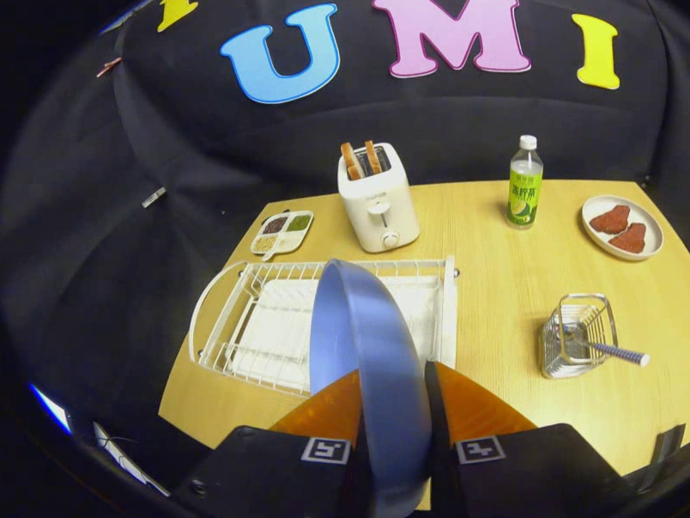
Which is closer to the camera if you compare the point at (396, 76) and the point at (281, 160)?
The point at (396, 76) is in front.

Distance from camera to the point at (175, 297) minus distance to the point at (548, 247): what is it? (Unit: m) Round it.
Depth difference is 0.42 metres.

I'd like the distance from the camera to the point at (519, 60). (Unit: m) Round it.
That's 0.40 metres.

How far does the point at (166, 241) lie from the point of view of this shot? (Unit: m) Round it.
About 0.81 metres.

Where along the depth axis is the point at (364, 218), counting from the camera? (Unit: m) Round it.
Depth: 0.49 metres.

Using depth, how far is the point at (175, 297) from the point at (519, 60)? (Unit: m) Round it.
About 1.27 metres apart.

